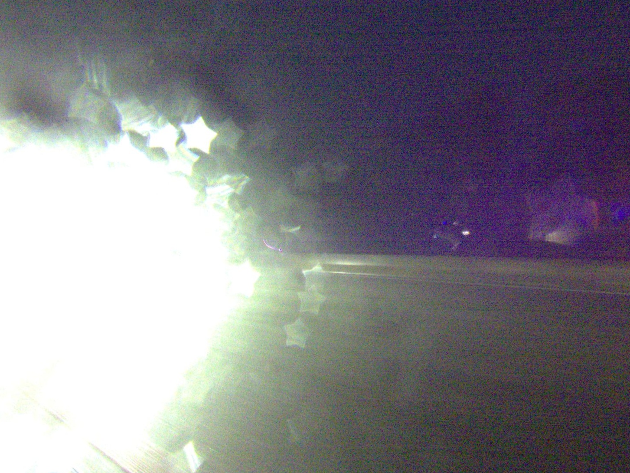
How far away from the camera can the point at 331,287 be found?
41.9 feet

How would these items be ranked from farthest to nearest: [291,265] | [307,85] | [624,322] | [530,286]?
[291,265]
[530,286]
[624,322]
[307,85]

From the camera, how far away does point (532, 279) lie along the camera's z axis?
497 inches

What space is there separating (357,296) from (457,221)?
53053 millimetres

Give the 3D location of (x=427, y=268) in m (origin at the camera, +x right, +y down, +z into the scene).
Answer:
(3.96, 1.10, 15.08)

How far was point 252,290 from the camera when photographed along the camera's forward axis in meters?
12.5

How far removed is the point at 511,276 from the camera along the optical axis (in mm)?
13049

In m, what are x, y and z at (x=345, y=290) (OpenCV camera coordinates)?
(0.86, 1.46, 11.91)

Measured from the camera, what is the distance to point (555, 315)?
783 cm

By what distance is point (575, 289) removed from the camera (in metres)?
11.4

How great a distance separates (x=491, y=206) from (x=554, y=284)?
44352 mm

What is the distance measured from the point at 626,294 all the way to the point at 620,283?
0.80 metres

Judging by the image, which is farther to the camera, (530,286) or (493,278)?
(493,278)

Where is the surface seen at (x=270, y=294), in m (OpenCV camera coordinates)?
(-1.18, 1.51, 11.68)

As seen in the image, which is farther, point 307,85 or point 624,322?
point 624,322

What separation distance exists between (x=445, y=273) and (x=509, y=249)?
87.2 inches

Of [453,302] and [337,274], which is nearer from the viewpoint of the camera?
[453,302]

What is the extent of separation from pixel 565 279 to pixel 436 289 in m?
3.67

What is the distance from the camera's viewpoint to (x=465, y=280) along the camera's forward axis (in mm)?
13924

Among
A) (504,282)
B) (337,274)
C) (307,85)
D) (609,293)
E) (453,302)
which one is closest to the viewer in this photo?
(307,85)

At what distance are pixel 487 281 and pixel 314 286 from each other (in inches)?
214

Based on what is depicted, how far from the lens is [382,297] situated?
1060 cm

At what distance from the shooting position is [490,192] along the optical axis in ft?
176
